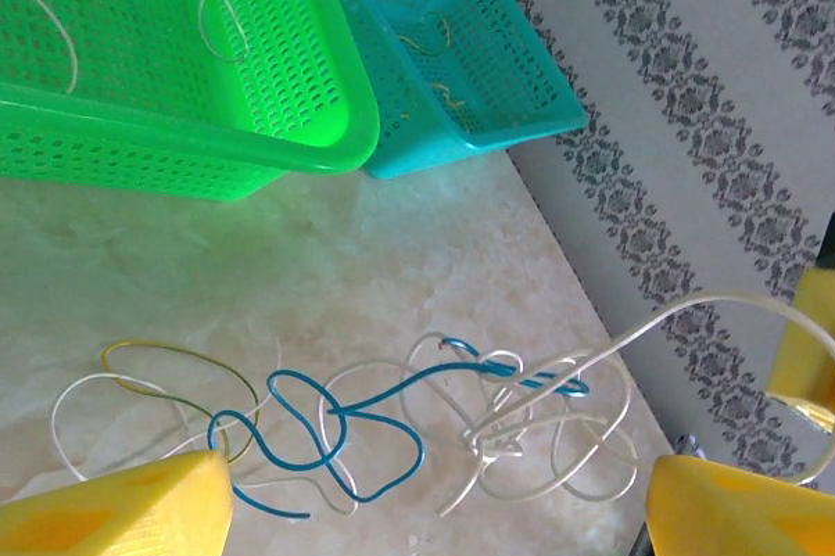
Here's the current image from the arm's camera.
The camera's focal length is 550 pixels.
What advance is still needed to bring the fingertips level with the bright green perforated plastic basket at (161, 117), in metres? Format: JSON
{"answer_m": 0.153}
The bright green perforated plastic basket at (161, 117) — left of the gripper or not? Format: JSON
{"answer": true}
